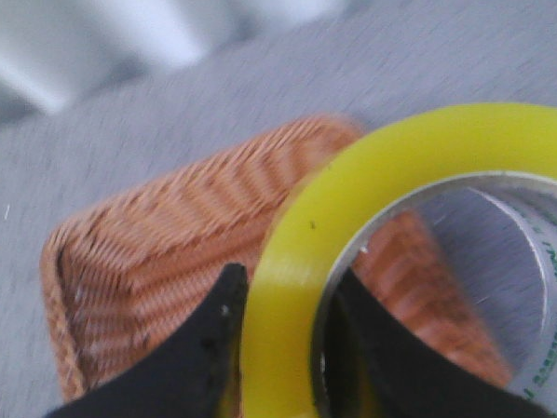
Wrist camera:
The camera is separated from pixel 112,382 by 6.5 centimetres.
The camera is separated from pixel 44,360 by 35.2 centimetres.
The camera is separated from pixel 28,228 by 38.2 centimetres.
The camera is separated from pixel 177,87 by 40.6 centimetres.
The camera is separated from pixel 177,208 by 32.7 centimetres.
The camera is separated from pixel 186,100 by 40.0 centimetres.
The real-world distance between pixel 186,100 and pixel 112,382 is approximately 36.0 centimetres.
